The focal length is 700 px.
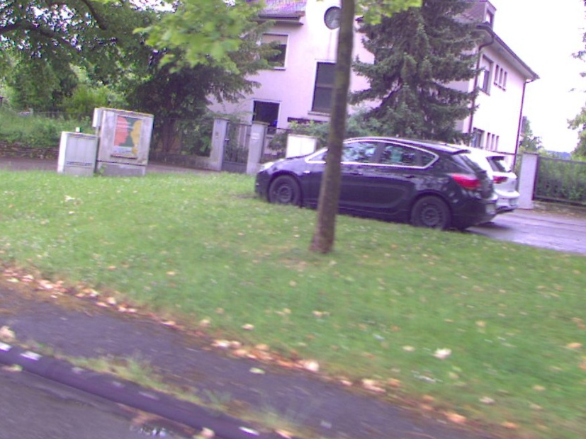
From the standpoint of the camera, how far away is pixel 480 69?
28291 mm

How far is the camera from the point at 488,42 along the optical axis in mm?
28910

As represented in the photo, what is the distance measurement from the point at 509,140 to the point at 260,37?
591 inches

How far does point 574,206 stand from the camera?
19.5 meters

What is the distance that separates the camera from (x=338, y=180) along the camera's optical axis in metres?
8.06

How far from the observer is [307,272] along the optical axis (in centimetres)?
729

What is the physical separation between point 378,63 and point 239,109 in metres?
10.1

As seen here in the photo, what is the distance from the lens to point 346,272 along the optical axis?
752 cm

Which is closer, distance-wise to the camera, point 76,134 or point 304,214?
point 304,214

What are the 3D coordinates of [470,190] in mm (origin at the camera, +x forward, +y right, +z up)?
(10826, 2767, 435)

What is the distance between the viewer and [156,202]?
36.1 ft

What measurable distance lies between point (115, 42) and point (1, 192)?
49.1ft

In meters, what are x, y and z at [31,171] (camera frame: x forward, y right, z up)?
(14.18, -5.25, 0.94)

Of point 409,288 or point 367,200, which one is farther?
point 367,200

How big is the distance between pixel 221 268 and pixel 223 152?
1846 centimetres

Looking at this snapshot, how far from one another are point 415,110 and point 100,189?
13736 mm

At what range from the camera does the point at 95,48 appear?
82.7ft

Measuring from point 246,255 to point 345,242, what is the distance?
187 centimetres

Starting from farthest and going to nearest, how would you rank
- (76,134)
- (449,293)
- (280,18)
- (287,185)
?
(280,18) > (76,134) > (287,185) > (449,293)

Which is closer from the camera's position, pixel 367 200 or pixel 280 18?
pixel 367 200

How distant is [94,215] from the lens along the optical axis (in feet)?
32.9

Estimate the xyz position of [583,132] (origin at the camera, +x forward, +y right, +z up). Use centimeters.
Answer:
(6282, 2659, 767)

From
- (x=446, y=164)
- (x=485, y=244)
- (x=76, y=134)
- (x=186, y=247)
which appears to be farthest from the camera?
(x=76, y=134)
